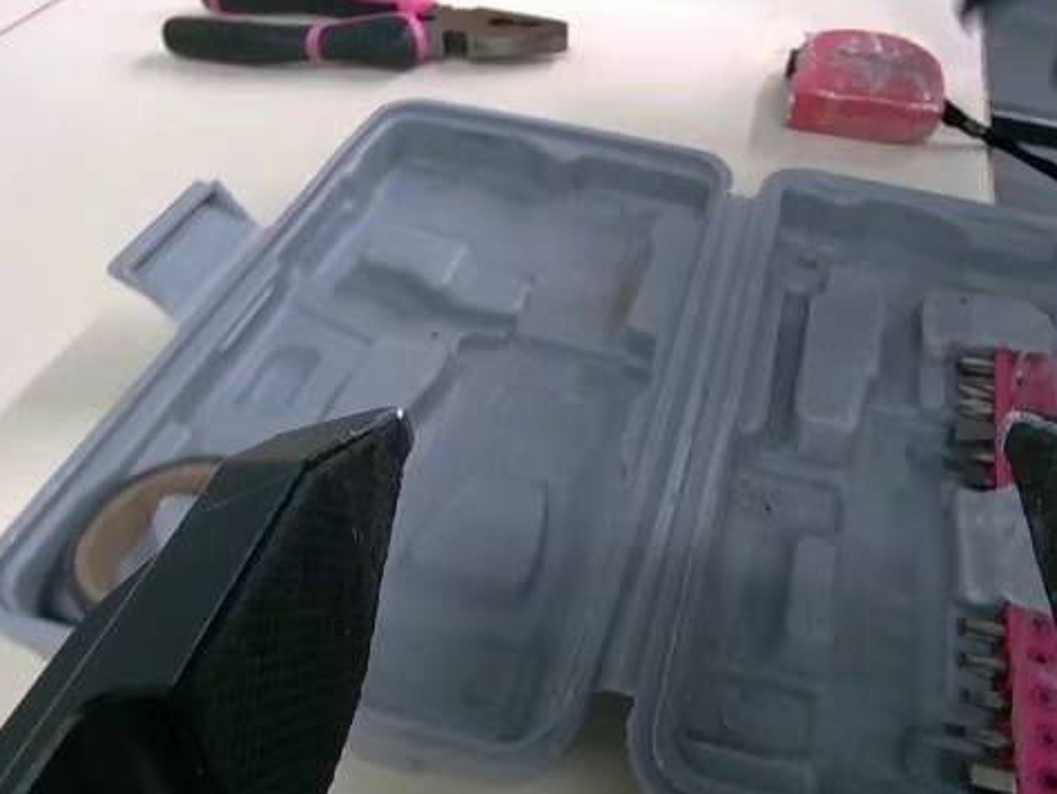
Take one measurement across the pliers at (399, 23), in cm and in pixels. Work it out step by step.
Actual size: about 15.3 cm
Opposite edges: (177, 17), (567, 29)
Size in pixels = sqrt((567 - 177)^2 + (29 - 17)^2) = 390 px
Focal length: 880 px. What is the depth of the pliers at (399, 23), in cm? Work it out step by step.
Distance from the camera = focal length * actual size / size in pixels = 880 * 15.3 / 390 = 34.5 cm
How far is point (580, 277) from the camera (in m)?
0.251
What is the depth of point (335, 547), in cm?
7.8
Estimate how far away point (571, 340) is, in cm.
23.4
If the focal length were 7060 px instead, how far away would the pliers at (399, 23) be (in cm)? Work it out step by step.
Distance from the camera = focal length * actual size / size in pixels = 7060 * 15.3 / 390 = 277.0 cm
